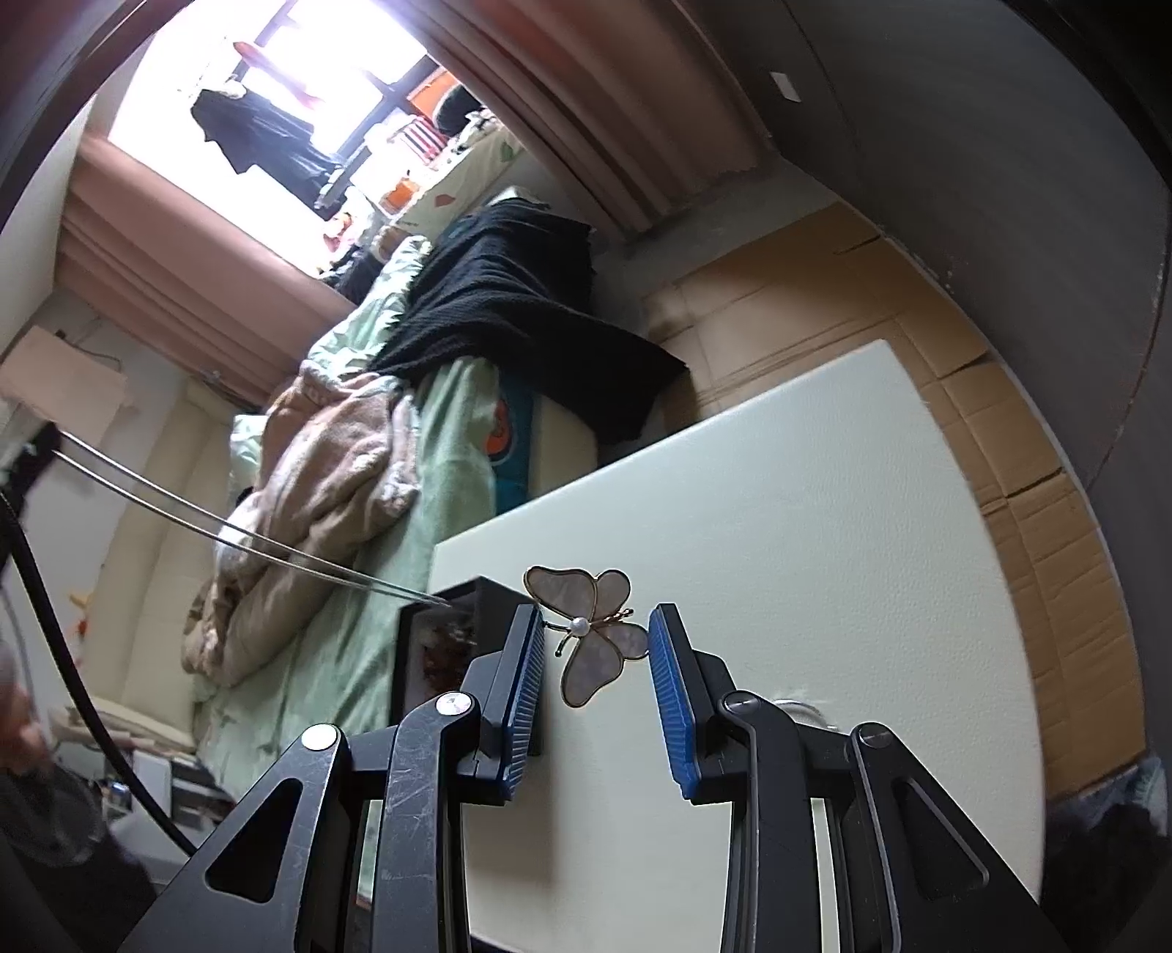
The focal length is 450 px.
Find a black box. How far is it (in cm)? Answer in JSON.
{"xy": [440, 646], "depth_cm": 32.3}
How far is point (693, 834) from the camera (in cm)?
18.1
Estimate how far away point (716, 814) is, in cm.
18.1
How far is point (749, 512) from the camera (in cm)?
24.8
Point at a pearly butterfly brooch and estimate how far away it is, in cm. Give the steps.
Location: (587, 660)
Edges: (572, 569), (610, 683)
Apparent span = sqrt((610 - 572)^2 + (683 - 569)^2) = 120 px
Physical span ≈ 3.5 cm
Distance = focal length * physical span / apparent span = 450 * 3.5 / 120 = 13.1 cm
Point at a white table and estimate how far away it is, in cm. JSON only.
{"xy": [806, 550], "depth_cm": 21.6}
